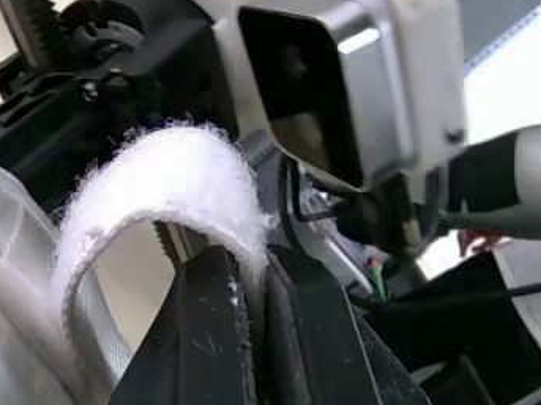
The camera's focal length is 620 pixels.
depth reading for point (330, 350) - 67 millimetres
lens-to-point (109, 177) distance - 91 millimetres
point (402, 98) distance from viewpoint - 131 millimetres
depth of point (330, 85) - 131 millimetres
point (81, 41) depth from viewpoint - 174 millimetres
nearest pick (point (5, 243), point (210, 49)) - point (5, 243)
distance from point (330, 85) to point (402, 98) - 15 millimetres
